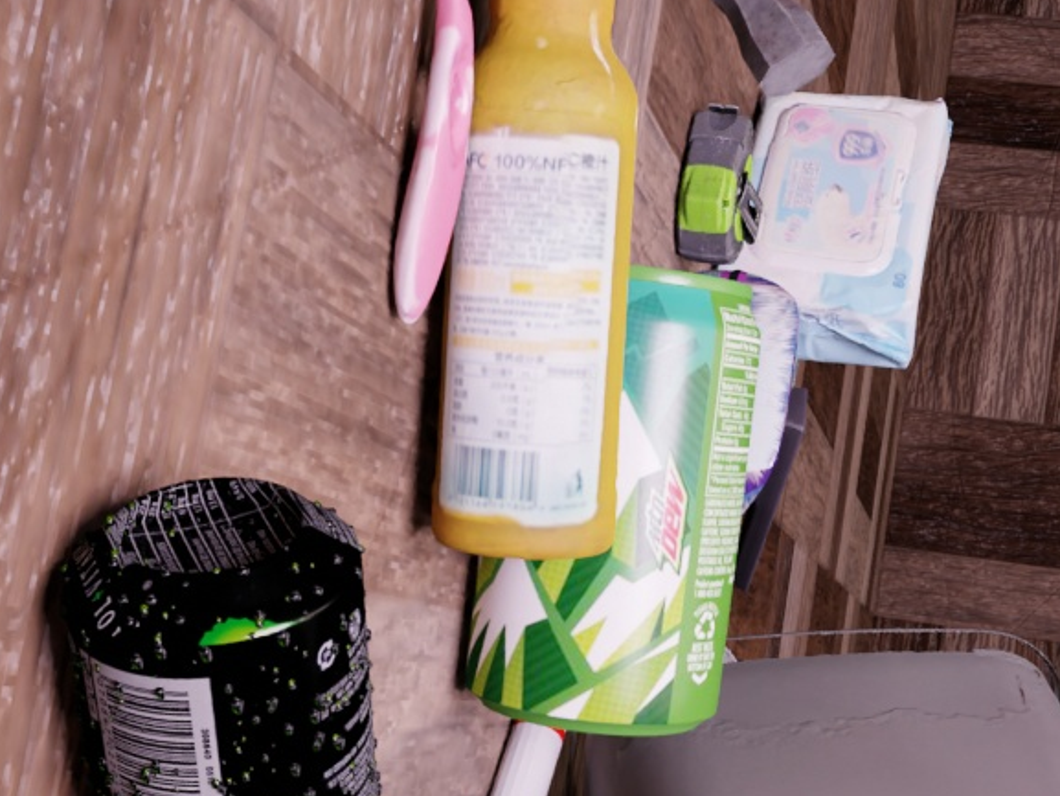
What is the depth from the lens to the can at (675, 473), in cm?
54.9
